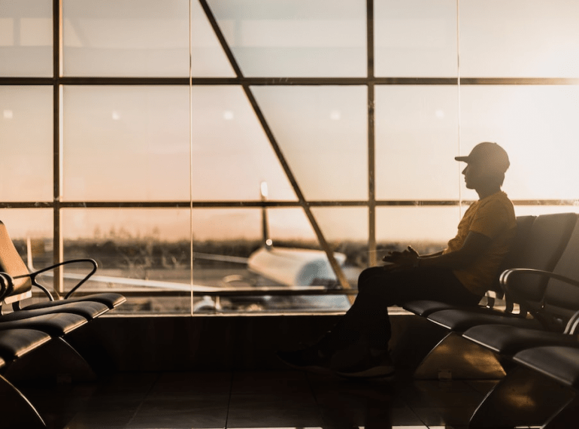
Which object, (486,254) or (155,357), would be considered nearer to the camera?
(486,254)

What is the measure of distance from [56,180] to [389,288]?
8.04ft

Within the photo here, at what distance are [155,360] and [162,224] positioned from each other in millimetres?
950

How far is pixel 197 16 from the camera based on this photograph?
4543 mm

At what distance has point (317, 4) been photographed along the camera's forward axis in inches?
182

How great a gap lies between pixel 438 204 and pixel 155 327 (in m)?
2.10

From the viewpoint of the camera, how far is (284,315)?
422 cm

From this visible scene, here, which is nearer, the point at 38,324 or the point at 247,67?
the point at 38,324

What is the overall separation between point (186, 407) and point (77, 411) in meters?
0.52

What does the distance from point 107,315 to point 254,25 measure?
7.30 feet

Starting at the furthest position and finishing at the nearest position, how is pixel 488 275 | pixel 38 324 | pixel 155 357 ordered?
1. pixel 155 357
2. pixel 488 275
3. pixel 38 324

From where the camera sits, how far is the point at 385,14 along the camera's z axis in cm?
461

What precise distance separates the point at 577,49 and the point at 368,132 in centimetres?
158

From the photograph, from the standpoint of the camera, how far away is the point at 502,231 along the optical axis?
11.3 ft

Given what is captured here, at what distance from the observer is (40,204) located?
4.52 meters

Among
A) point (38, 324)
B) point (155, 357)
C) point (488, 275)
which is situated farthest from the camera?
point (155, 357)

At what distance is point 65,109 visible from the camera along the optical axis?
4.55 meters

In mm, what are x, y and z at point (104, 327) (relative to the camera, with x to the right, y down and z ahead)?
(-1183, 717, 4172)

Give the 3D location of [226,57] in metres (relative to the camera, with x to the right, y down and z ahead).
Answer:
(-0.44, -1.10, 4.57)

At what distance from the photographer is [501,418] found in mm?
2752

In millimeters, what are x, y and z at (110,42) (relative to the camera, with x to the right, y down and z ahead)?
(-1242, -1195, 4547)

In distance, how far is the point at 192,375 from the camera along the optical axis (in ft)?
13.1
